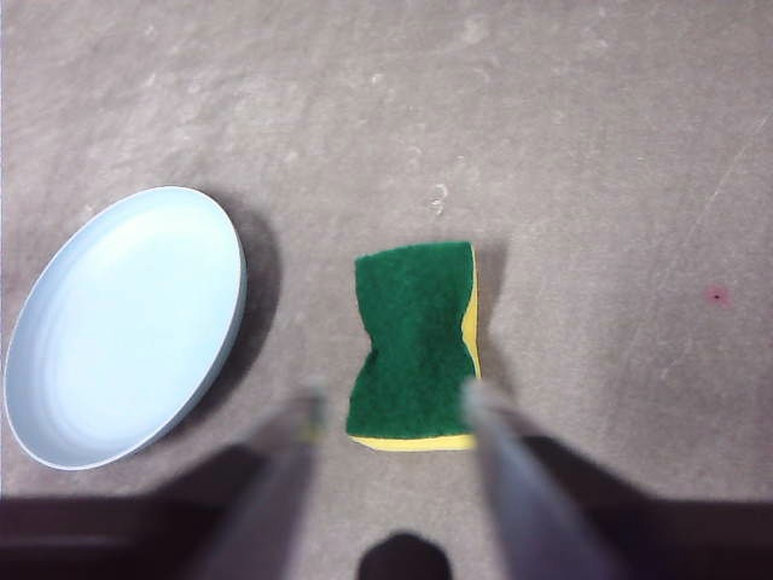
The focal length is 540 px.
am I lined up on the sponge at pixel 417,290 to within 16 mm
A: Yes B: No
B
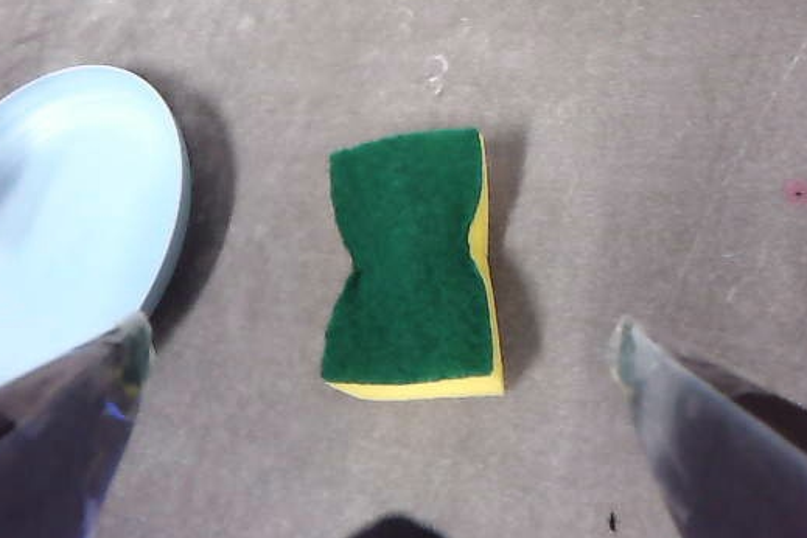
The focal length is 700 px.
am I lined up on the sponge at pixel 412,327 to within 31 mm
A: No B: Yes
A
